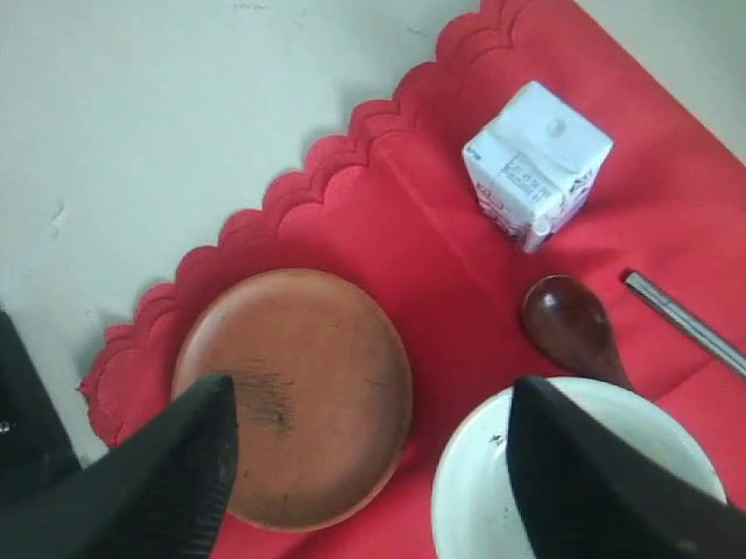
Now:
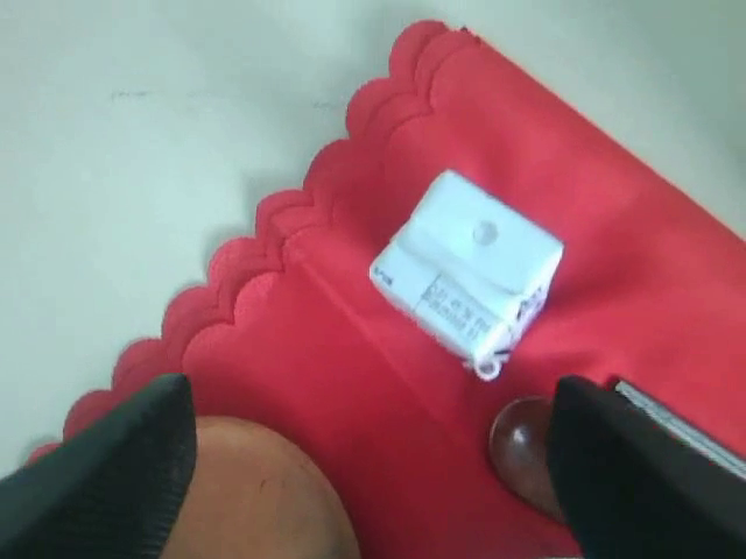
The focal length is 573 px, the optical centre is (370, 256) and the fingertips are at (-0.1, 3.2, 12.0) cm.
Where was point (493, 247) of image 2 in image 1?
[560, 138]
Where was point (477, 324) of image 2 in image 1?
[541, 191]
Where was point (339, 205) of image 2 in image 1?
[422, 116]
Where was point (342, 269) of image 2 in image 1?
[418, 167]
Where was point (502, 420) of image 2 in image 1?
[536, 289]
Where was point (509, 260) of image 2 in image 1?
[571, 148]
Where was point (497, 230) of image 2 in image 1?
[565, 126]
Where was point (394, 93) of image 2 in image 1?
[481, 27]
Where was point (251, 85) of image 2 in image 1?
[354, 8]
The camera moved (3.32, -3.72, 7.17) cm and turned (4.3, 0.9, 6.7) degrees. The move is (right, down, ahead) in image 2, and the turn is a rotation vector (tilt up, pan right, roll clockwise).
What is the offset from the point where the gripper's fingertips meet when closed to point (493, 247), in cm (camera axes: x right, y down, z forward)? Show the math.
Same point in image 1: (560, 138)
Lens distortion: small
Without the rotation = (560, 138) rotated by (-4.3, -0.9, -6.7) degrees = (535, 162)
Shift in y = 162 - 247 = -85 px
Pixels from centre = 162 - 256 = -94 px
Depth = (focal length * move down - pixels from centre * move ahead) / shift = (573 * (-3.72) - (-94) * 7.17) / (-85) = (-2131.56 - (-673.98)) / (-85) = -1457.58 / (-85) = 17.1 cm
Right of the camera = (x - centre x) * depth / focal length = (493 - 370) * 17.1 / 573 = 3.7 cm
Down from the camera = (y - centre y) * depth / focal length = (247 - 256) * 17.1 / 573 = -0.3 cm
From the fingertips = (right, down, depth) - fingertips = (3.7, -0.3, 17.1) - (-0.1, 3.2, 12.0) = (3.8, -3.5, 5.1) cm
Between the fingers? no
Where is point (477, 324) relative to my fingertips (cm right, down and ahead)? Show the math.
Same point in image 1: (541, 191)
Lens distortion: small
Without the rotation = (541, 191) rotated by (-4.3, -0.9, -6.7) degrees = (524, 216)
Shift in y = 216 - 324 = -108 px
Pixels from centre = 216 - 256 = -40 px
Depth = (focal length * move down - pixels from centre * move ahead) / shift = (573 * (-3.72) - (-40) * 7.17) / (-108) = (-2131.56 - (-286.8)) / (-108) = -1844.76 / (-108) = 17.1 cm
Right of the camera = (x - centre x) * depth / focal length = (477 - 370) * 17.1 / 573 = 3.2 cm
Down from the camera = (y - centre y) * depth / focal length = (324 - 256) * 17.1 / 573 = 2.0 cm
From the fingertips = (right, down, depth) - fingertips = (3.2, 2.0, 17.1) - (-0.1, 3.2, 12.0) = (3.3, -1.2, 5.1) cm
Between the fingers? no
